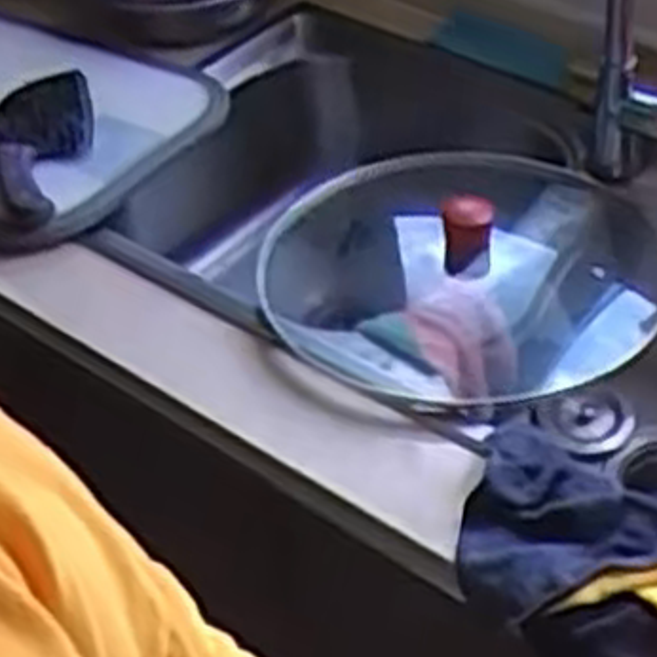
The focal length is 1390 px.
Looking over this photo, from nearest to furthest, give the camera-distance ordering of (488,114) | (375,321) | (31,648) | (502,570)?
(31,648)
(502,570)
(375,321)
(488,114)

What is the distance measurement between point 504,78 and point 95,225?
0.397 meters

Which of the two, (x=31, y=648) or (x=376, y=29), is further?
(x=376, y=29)

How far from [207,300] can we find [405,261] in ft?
0.798

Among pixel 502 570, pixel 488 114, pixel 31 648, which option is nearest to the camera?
pixel 31 648

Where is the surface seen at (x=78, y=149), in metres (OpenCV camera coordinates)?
(-0.211, -0.154, 1.199)

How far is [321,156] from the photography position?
1.392 meters

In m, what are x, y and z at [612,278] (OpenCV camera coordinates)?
(0.225, -0.040, 1.086)

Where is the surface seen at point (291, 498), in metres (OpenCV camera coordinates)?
(-0.024, 0.113, 0.943)

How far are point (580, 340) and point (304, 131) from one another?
397mm

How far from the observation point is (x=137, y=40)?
131.3cm

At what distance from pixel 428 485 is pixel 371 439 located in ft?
0.201

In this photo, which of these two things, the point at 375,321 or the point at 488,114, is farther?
the point at 488,114

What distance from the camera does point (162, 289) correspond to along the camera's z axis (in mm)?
1076

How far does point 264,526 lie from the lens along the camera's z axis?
0.952m

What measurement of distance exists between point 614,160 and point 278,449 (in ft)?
1.326

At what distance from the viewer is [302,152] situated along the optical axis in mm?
1389

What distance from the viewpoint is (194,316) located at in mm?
1052

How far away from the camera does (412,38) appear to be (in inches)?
51.58

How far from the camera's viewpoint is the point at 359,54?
1.329m

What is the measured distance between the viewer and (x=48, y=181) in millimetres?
1164

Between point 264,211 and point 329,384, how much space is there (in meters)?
0.387
